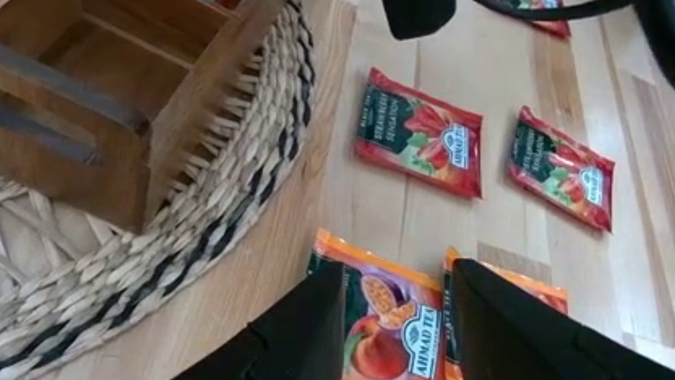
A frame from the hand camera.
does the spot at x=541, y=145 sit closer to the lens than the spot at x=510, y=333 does Nope
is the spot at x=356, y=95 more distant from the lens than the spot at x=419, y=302 Yep
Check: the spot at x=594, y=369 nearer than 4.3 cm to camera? Nope
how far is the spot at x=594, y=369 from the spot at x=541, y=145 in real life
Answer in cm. Approx. 28.6 cm
